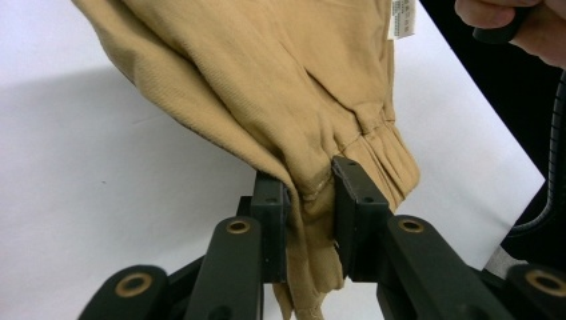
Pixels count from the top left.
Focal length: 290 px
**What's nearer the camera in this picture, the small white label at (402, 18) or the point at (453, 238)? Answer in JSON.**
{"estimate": "small white label at (402, 18)"}

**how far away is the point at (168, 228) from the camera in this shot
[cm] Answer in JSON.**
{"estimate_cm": 19.7}

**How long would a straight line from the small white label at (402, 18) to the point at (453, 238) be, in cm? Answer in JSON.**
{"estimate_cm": 24.4}

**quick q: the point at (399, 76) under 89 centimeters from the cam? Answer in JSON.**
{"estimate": true}

